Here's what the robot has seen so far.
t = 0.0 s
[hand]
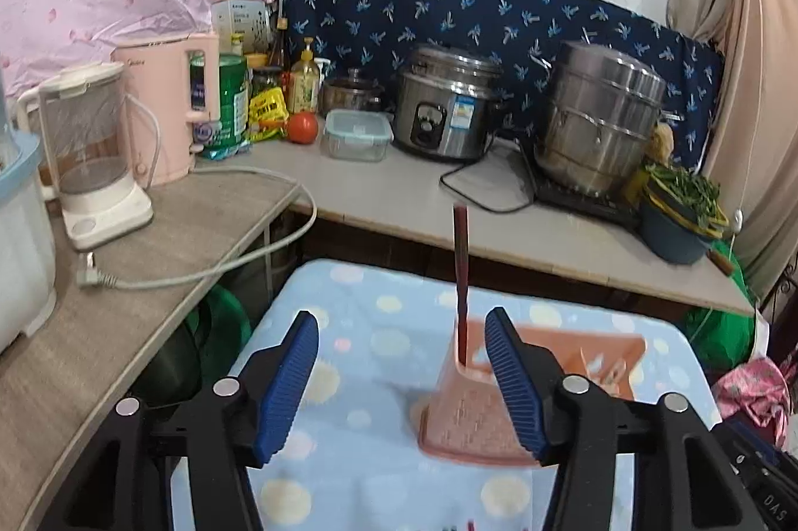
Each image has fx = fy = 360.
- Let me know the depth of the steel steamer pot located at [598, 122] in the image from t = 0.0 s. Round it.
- 0.63 metres.
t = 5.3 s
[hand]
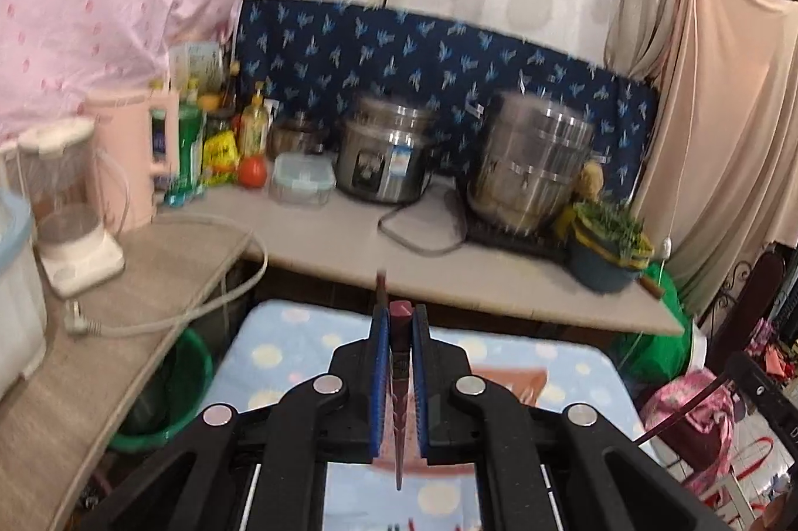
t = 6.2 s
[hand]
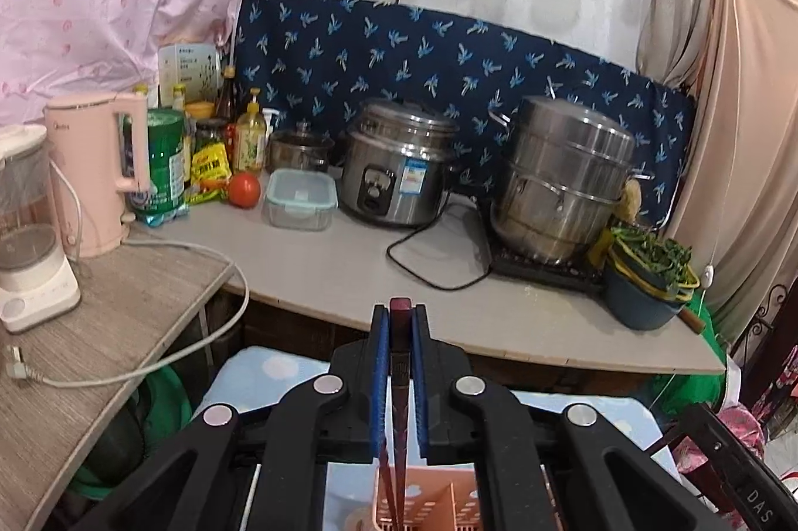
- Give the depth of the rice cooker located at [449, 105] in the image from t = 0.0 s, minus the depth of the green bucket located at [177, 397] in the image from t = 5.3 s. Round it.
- 0.20 metres.
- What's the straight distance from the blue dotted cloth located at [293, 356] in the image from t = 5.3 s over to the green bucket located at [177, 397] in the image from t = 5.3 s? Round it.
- 0.34 metres.
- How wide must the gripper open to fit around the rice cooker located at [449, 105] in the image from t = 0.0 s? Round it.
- 0.24 metres.
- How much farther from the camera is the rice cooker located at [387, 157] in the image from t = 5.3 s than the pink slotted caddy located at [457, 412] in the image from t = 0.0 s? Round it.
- 0.60 metres.
